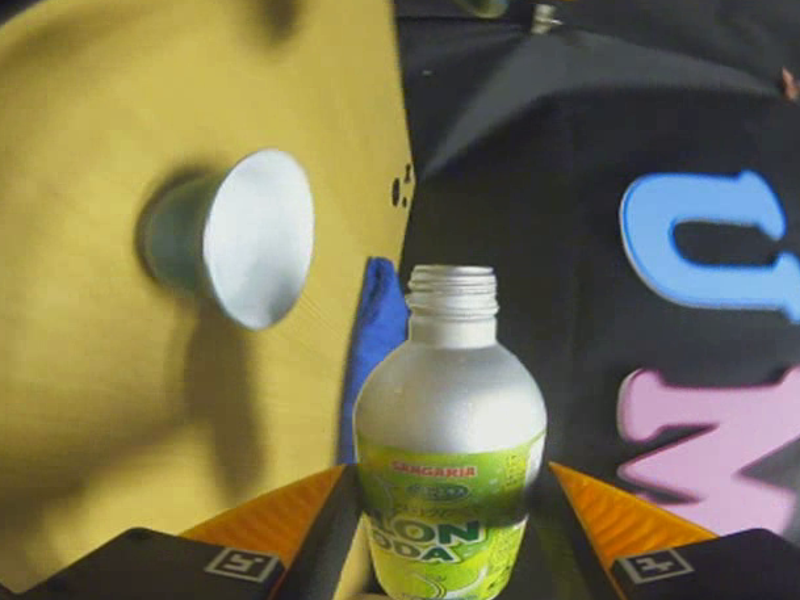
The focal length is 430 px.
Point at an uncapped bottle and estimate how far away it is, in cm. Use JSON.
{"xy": [448, 427], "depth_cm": 11.3}
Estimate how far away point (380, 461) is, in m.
0.121
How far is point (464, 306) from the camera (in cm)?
12.0
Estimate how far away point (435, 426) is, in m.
0.113
